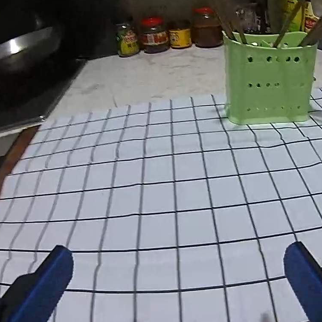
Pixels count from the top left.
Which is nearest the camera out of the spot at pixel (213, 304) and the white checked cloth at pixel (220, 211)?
spot at pixel (213, 304)

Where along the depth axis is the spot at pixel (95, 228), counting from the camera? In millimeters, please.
283

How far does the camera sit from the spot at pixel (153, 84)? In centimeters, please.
59

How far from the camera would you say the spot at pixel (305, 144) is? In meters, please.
0.34

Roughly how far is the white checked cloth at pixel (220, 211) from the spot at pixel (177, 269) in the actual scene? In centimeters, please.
8

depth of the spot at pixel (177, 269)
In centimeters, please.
23

